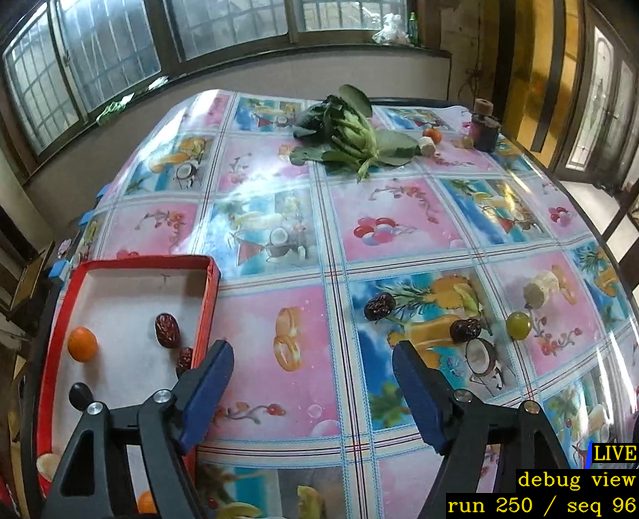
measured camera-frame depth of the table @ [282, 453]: 5.5 inches
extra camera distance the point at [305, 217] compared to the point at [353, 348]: 3.7 inches
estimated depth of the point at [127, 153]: 40.6 inches
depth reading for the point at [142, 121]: 37.4 inches
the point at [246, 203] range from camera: 12.2 inches
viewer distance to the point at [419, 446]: 5.3 inches
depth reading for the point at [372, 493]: 4.6 inches
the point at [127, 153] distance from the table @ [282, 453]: 60.0 inches
